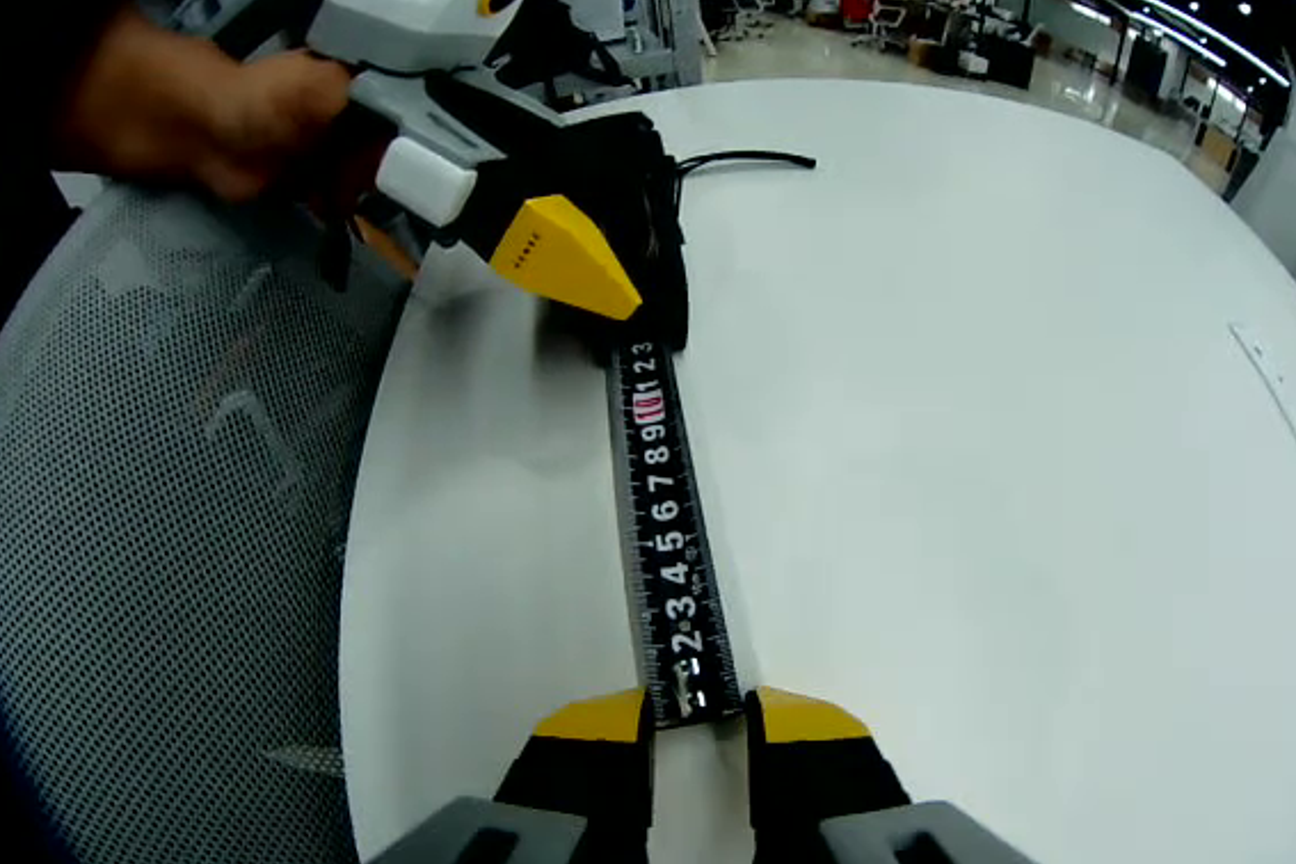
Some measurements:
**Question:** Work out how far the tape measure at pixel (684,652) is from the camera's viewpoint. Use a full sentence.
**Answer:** Measured from the camera, the tape measure at pixel (684,652) is 0.115 meters away.

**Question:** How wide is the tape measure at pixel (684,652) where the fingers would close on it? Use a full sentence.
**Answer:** The tape measure at pixel (684,652) measures 0.024 meters across.

